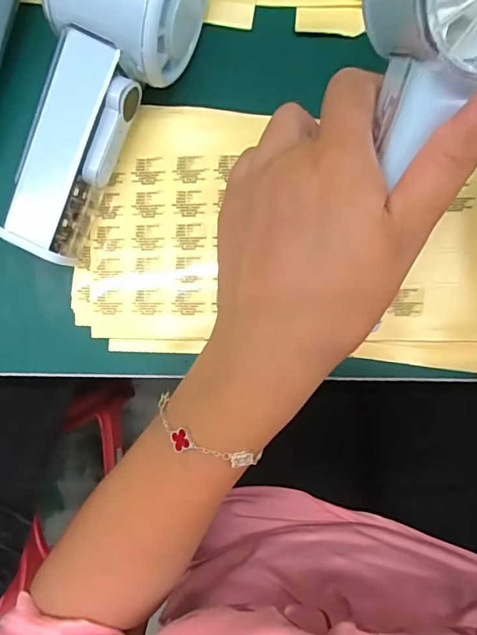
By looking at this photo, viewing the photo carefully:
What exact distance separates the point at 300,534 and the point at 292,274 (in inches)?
10.09

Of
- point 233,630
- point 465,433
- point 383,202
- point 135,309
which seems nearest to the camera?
point 383,202

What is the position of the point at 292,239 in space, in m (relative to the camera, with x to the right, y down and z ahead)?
(0.019, -0.027, 0.176)

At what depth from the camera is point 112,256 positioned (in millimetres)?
255

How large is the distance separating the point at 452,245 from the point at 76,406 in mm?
410

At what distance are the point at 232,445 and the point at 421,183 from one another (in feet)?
0.385

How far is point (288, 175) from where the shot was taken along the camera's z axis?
7.11 inches

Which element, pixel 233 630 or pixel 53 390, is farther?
pixel 53 390

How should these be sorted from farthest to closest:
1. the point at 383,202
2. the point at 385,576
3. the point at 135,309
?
the point at 385,576 → the point at 135,309 → the point at 383,202

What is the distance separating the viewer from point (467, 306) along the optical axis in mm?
251

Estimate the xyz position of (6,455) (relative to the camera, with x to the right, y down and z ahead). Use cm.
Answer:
(-24.1, 14.4, 45.8)

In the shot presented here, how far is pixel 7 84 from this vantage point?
0.865 feet

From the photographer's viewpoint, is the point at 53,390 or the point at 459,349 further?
the point at 53,390

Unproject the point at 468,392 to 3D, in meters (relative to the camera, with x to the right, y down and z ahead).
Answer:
(0.209, 0.072, 0.445)

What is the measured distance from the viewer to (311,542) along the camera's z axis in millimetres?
343

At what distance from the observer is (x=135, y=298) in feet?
0.828

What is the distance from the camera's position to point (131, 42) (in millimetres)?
218

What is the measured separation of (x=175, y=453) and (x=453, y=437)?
335 mm

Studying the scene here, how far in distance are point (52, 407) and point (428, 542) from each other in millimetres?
384

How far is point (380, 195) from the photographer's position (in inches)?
6.73

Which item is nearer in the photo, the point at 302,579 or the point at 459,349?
the point at 459,349

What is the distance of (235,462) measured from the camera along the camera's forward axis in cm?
19.2

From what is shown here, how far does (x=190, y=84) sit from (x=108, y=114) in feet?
0.169
